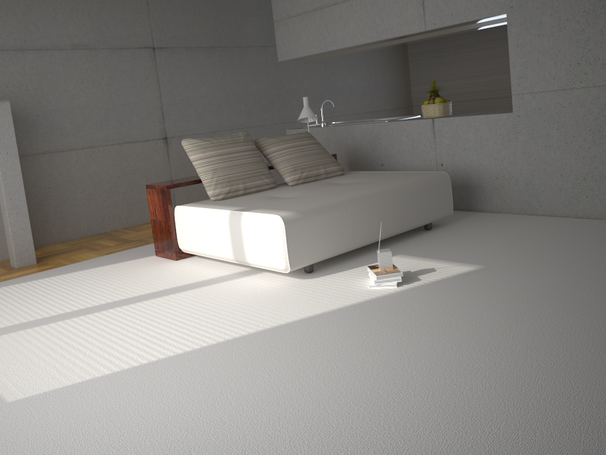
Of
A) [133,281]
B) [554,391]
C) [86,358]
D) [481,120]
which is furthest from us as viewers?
[481,120]

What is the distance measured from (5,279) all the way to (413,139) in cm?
445

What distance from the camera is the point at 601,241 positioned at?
181 inches

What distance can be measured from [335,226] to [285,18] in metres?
4.22

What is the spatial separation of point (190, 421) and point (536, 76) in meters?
4.51

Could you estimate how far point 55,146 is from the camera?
277 inches

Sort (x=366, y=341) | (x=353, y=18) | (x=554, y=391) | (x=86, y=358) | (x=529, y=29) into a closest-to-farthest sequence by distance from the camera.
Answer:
(x=554, y=391)
(x=366, y=341)
(x=86, y=358)
(x=529, y=29)
(x=353, y=18)

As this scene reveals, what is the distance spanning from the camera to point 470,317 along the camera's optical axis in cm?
339

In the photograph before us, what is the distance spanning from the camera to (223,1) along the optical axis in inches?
332

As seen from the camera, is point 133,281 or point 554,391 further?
point 133,281

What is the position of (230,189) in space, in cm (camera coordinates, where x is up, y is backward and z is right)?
(35, -549, -68)

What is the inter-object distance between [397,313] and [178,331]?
135cm

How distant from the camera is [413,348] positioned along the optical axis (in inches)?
121

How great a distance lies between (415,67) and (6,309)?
29.1 ft

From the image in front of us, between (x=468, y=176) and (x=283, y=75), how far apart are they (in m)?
4.15

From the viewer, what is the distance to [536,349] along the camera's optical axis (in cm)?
291

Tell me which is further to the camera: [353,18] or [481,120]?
[353,18]

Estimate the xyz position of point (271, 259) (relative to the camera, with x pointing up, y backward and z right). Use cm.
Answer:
(-24, -449, -24)

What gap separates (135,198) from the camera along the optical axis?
7791mm

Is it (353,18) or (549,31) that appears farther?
(353,18)

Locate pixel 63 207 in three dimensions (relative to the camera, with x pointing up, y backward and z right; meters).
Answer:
(0.25, -7.17, -2.92)

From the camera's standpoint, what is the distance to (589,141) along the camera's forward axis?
17.2ft

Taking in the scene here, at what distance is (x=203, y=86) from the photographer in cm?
833
